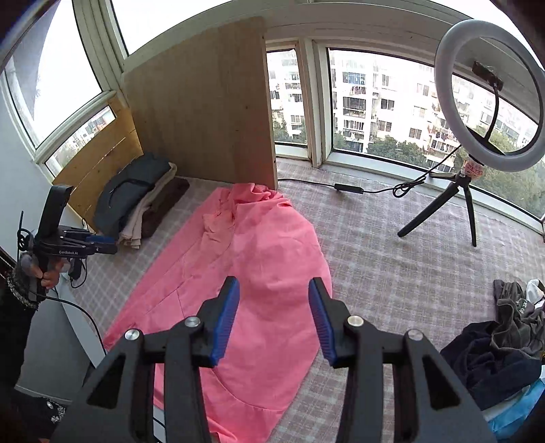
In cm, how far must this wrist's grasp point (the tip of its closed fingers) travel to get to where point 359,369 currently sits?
8.3

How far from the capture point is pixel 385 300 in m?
0.310

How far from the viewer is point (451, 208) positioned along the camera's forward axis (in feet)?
1.256

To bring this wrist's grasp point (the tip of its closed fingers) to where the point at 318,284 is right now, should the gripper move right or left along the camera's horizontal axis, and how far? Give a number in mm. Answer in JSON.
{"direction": "right", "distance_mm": 23}

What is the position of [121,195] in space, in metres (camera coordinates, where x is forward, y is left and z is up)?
(0.447, 0.406, 0.083)

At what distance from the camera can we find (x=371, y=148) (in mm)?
482

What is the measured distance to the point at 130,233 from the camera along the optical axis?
0.443m

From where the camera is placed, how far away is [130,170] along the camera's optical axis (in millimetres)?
520

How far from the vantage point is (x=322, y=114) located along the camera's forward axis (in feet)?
1.420

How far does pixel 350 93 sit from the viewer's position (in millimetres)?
390

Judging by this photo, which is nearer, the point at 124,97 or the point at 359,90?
the point at 359,90

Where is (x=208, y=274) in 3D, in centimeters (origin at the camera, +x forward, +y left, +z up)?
(39.5, 12.9, -9.5)

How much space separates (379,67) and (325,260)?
0.429 meters

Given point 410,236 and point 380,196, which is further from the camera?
point 380,196

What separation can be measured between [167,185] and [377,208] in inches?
21.67

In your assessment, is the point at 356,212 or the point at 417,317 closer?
the point at 417,317

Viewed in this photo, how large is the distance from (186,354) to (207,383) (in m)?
0.316

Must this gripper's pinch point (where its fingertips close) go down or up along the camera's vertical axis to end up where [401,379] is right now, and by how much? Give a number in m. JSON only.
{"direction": "down", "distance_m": 0.021}

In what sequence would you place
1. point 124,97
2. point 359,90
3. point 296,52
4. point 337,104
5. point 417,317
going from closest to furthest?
point 417,317 → point 296,52 → point 359,90 → point 337,104 → point 124,97

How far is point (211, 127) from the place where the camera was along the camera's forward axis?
460mm

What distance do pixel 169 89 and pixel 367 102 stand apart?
0.508 metres

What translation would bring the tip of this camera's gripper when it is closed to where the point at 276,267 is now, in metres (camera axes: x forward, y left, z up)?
(0.231, -0.003, -0.034)

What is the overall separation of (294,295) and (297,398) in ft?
0.585

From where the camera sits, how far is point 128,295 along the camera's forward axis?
15.67 inches

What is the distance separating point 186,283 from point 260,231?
18.6 centimetres

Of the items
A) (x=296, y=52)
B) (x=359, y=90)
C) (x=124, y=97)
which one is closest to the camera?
(x=296, y=52)

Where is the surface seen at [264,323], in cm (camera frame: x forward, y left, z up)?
(32.1, 1.4, -16.0)
